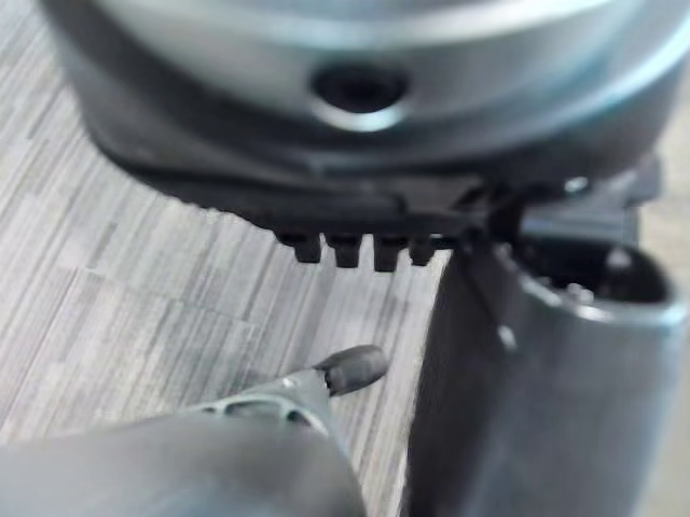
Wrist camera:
### Can you measure the point at (465,332) to the point at (51,285)?
a) 50.4 inches b) 31.2 inches c) 81.4 inches
b

### Between the point at (465,332) and the point at (51,285), what's closest to the camera?
a) the point at (51,285) b) the point at (465,332)
b

### Between the point at (224,267) and the point at (635,159), which is at greater depth?
a) the point at (635,159) b) the point at (224,267)
b

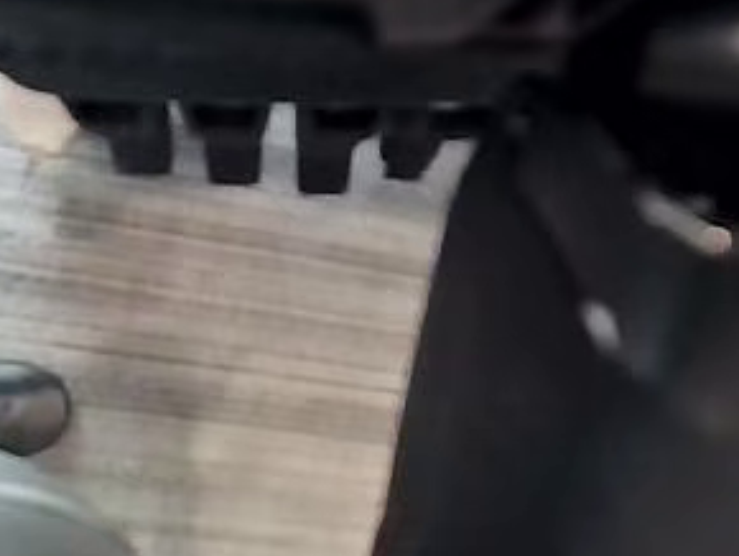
### Can you measure the point at (220,62) to the point at (121,345)?
a) 19.9 inches b) 32.6 inches
a

### Between the point at (561,223) and the point at (187,534), what's closest to the camera?
a) the point at (561,223) b) the point at (187,534)
a

### Between the point at (668,365) and the point at (279,531), which is at greater depth?
a) the point at (279,531) b) the point at (668,365)
a

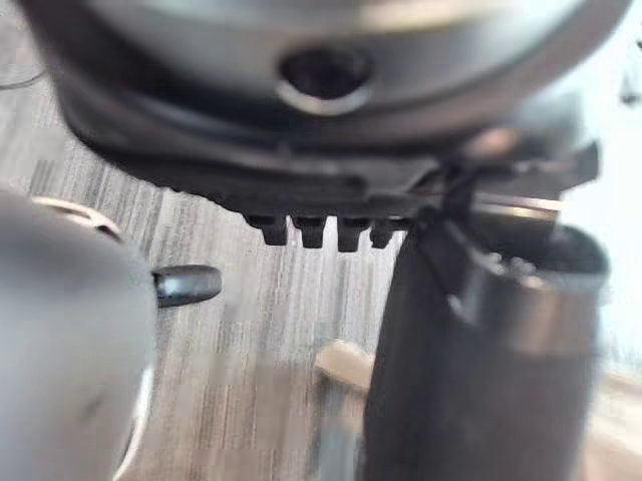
### Can you measure the point at (594,316) to the point at (298,427)?
a) 14.8 inches b) 27.3 inches
b

### Between the point at (365,445) and the point at (80,170), what's closest to the camera?
a) the point at (365,445) b) the point at (80,170)
a

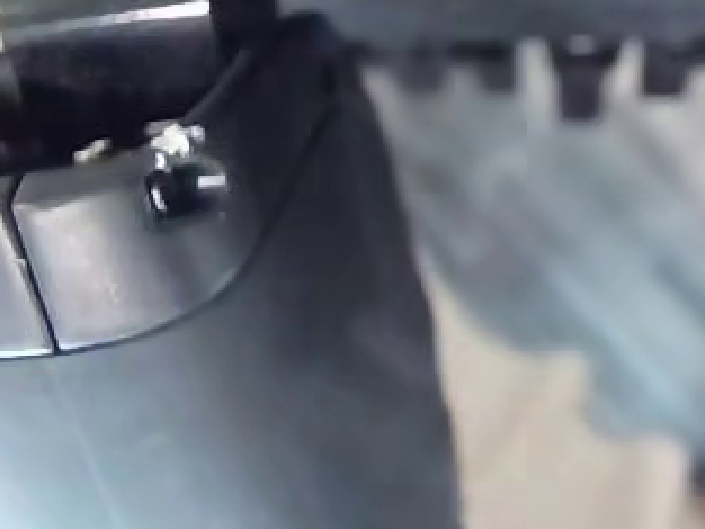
### Can you measure the point at (278,14) to the point at (316,478)?
a) 1.7 inches b) 1.0 inches c) 0.6 inches d) 2.8 inches
a

